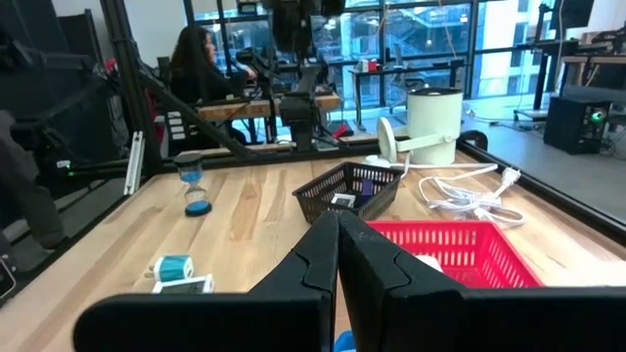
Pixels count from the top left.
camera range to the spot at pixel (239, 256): 0.41 meters
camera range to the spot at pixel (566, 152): 2.88 meters
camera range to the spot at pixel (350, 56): 4.25 meters
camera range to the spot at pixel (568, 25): 3.30 meters
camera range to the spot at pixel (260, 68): 1.69 meters
